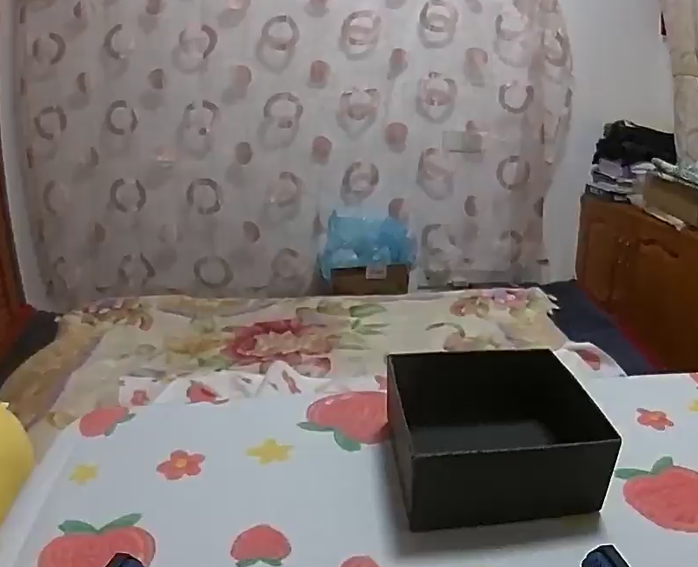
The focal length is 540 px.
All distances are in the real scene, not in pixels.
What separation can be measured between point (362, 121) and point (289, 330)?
1.128 meters

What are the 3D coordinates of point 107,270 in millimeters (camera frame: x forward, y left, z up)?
(2133, 1026, 97)

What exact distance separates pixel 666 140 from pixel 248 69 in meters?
1.722

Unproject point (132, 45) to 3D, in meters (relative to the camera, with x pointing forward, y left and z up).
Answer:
(1.895, 0.855, 1.005)

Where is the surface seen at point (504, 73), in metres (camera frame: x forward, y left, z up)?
(2.075, -0.630, 0.912)

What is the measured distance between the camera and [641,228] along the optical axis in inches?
73.37

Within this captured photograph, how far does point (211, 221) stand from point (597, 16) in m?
1.923

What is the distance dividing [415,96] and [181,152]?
95.6cm

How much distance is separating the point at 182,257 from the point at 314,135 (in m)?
0.733

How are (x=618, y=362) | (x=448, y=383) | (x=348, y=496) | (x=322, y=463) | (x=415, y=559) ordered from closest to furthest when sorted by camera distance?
(x=415, y=559)
(x=348, y=496)
(x=322, y=463)
(x=448, y=383)
(x=618, y=362)

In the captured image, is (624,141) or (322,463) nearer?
(322,463)

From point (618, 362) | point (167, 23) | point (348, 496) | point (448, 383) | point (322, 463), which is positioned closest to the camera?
point (348, 496)

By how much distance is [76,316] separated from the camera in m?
1.297

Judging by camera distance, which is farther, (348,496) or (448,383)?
(448,383)

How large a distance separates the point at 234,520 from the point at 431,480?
126mm

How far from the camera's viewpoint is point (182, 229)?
2136mm

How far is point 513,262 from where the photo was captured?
2282 millimetres

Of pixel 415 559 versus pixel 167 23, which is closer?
pixel 415 559

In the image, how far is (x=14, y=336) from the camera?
1118 mm

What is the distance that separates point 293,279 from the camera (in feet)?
7.412

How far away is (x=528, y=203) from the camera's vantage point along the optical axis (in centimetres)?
221.8

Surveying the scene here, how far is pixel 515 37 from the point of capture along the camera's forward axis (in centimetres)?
203.3

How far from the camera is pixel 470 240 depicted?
2.260 metres
